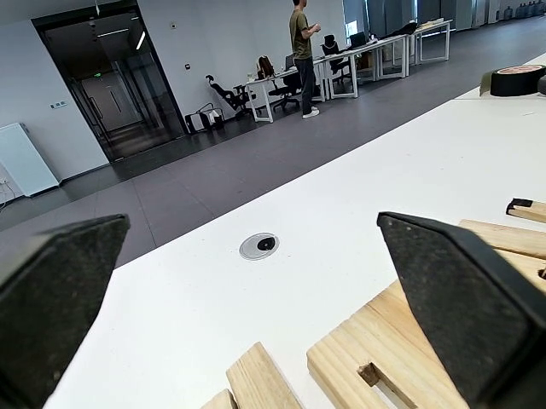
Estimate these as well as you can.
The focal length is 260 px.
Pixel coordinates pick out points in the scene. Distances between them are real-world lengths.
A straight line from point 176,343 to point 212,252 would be 155 mm long.
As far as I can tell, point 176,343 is 281 mm from the camera.
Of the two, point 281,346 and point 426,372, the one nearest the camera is point 426,372.
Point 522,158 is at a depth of 404 mm.
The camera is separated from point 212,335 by 278 mm.
